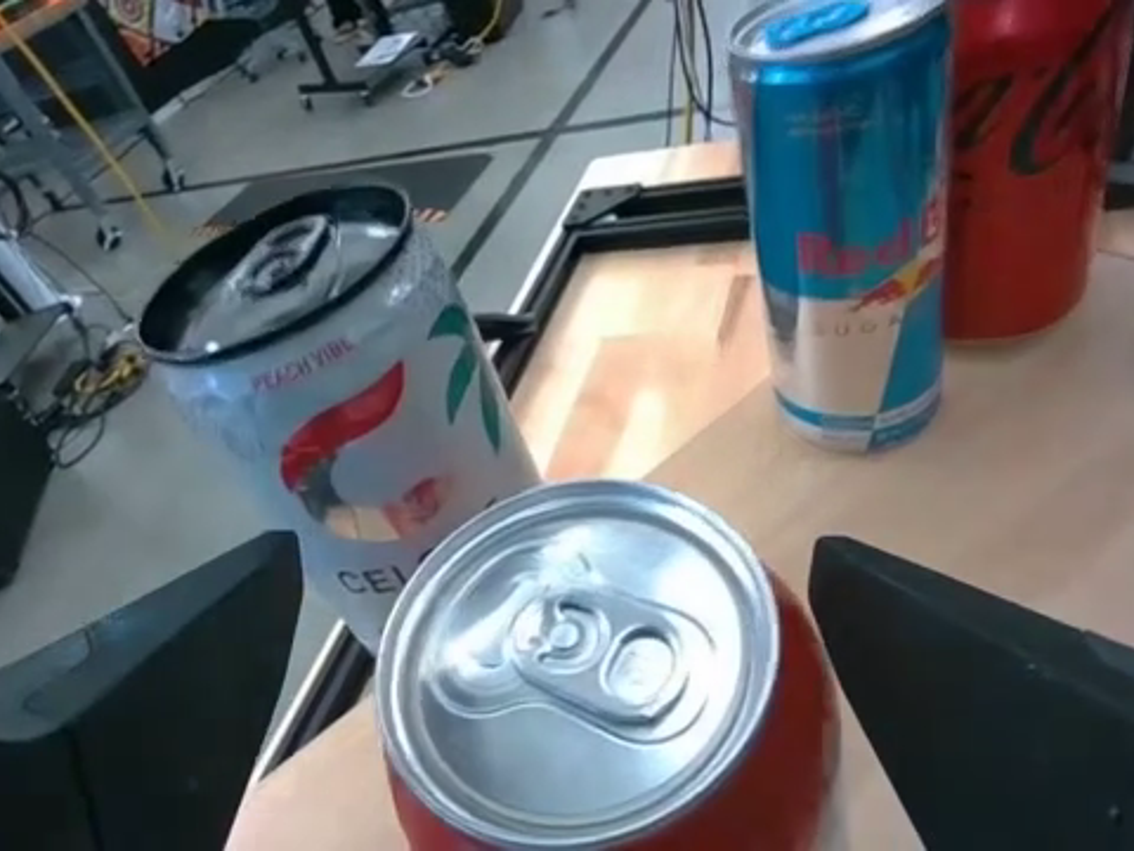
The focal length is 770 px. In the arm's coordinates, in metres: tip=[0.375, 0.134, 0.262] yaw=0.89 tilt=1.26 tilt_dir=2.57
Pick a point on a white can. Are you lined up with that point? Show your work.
White can: at (327, 414)
Where the gripper would land if it went straight down: (559, 566)
Gap right in the picture: about -0.032 m
Gap up in the picture: about 0.025 m
Picture right, in the arm's axes = (cos(yaw), sin(yaw)) = (cos(0.89), sin(0.89)) = (0.629, 0.777)
Picture up, in the arm's axes = (-sin(yaw), cos(yaw)) = (-0.777, 0.629)
Move = gap right * picture right + gap up * picture up = -0.032 * (0.629, 0.777) + 0.025 * (-0.777, 0.629) = (-0.040, -0.009) m
Target = tip + move = (0.375, 0.134) + (-0.040, -0.009) = (0.335, 0.125) m
Length of the move = sqrt((-0.040)^2 + (-0.009)^2) = 0.041 m
Lined up (within 0.02 m)? 0.041 >= 0.02, so no
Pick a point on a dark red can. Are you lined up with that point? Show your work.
Dark red can: at (1024, 143)
Where the gripper would land if it went straight down: (559, 566)
Gap right in the picture: about 0.137 m
Gap up in the picture: about 0.143 m
Picture right, in the arm's axes = (cos(yaw), sin(yaw)) = (cos(0.89), sin(0.89)) = (0.629, 0.777)
Picture up, in the arm's axes = (-sin(yaw), cos(yaw)) = (-0.777, 0.629)
Move = gap right * picture right + gap up * picture up = 0.137 * (0.629, 0.777) + 0.143 * (-0.777, 0.629) = (-0.025, 0.196) m
Target = tip + move = (0.375, 0.134) + (-0.025, 0.196) = (0.350, 0.330) m
Length of the move = sqrt((-0.025)^2 + 0.196^2) = 0.198 m
Lined up (within 0.02 m)? 0.198 >= 0.02, so no
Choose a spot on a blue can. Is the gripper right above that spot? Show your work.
Blue can: at (851, 213)
Where the gripper would land if it went straight down: (559, 566)
Gap right in the picture: about 0.080 m
Gap up in the picture: about 0.115 m
Picture right, in the arm's axes = (cos(yaw), sin(yaw)) = (cos(0.89), sin(0.89)) = (0.629, 0.777)
Picture up, in the arm's axes = (-sin(yaw), cos(yaw)) = (-0.777, 0.629)
Move = gap right * picture right + gap up * picture up = 0.080 * (0.629, 0.777) + 0.115 * (-0.777, 0.629) = (-0.039, 0.134) m
Target = tip + move = (0.375, 0.134) + (-0.039, 0.134) = (0.336, 0.268) m
Length of the move = sqrt((-0.039)^2 + 0.134^2) = 0.140 m
Lined up (within 0.02 m)? 0.140 >= 0.02, so no
